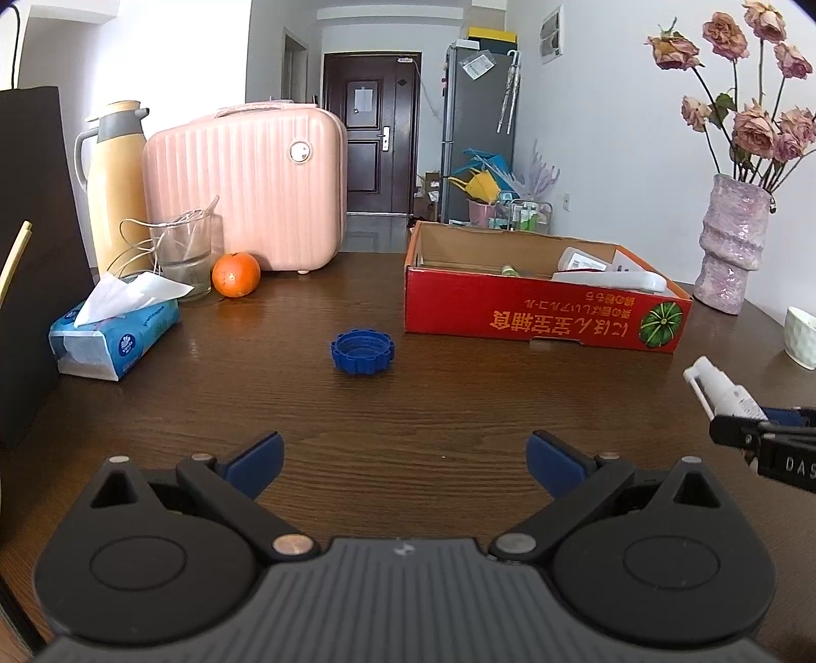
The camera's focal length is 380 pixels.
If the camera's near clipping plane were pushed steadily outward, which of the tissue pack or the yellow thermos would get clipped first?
The tissue pack.
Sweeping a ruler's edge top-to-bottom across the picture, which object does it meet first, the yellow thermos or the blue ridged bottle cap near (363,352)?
The yellow thermos.
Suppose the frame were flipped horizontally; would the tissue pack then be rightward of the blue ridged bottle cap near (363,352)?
Yes.
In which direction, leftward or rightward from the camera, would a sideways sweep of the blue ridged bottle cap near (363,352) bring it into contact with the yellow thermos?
Leftward.
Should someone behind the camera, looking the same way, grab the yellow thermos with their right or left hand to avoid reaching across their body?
Left.
